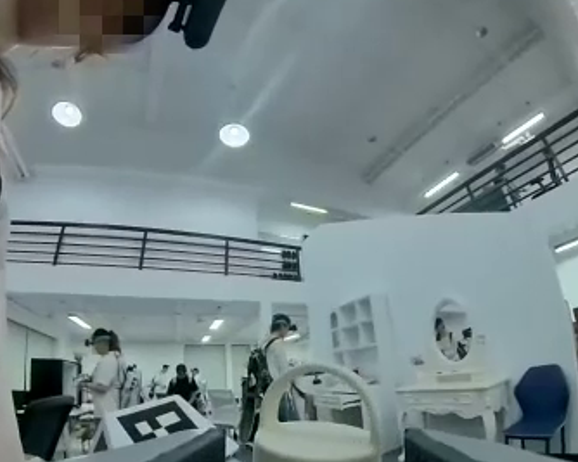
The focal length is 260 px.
Can you tell how far pixel (533, 139) is from the camera, in feet? No need to be exact. Digits only.
Answer:
10
What depth does the camera see pixel (475, 158) at, in feet? No need to be exact. Digits only.
Answer:
20
Quick sanity check: pixel (509, 258) more than 3 ft out from the camera? (Y/N)
Answer:
Y
distance camera pixel (194, 237)
(Unit: feet) No need to be exact. Digits only.
Answer:
17
I want to know how far pixel (471, 108) is from pixel (194, 237). (Unit: feet) No need to be exact. Digits only.
Answer:
22
Compare the depth of pixel (471, 108) and pixel (359, 300); which is closer to the camera?
Answer:
pixel (359, 300)
